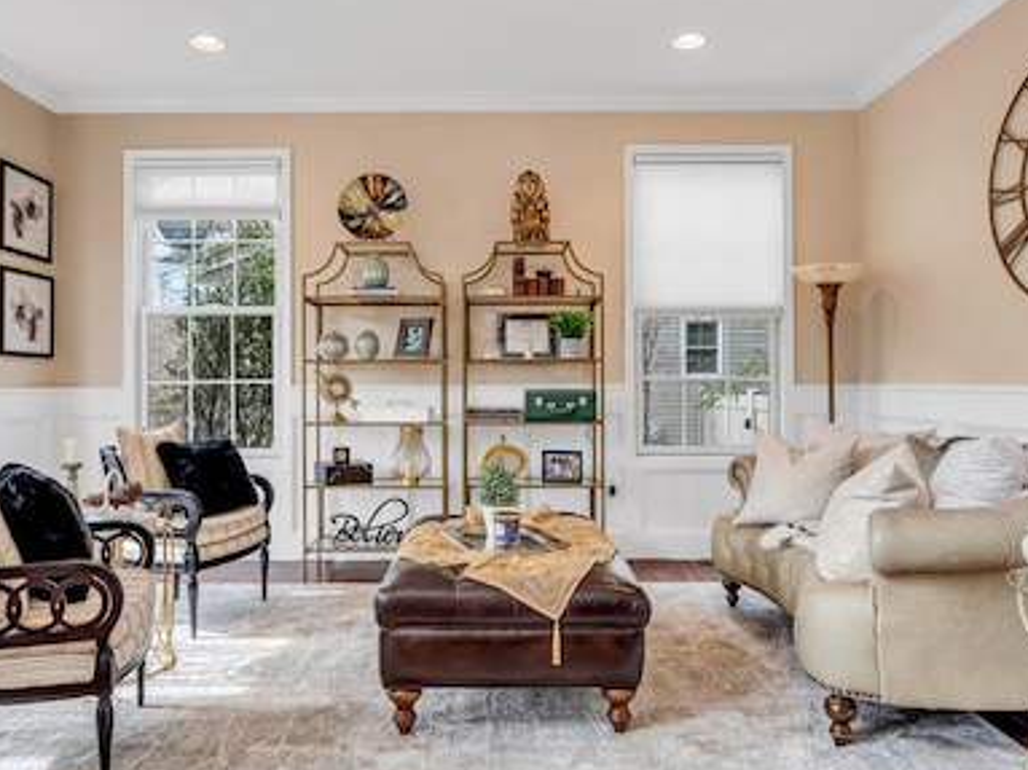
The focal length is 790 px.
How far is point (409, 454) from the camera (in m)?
4.816
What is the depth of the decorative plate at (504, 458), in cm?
471.5
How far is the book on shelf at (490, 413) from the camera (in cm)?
479.3
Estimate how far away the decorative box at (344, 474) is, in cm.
471.9
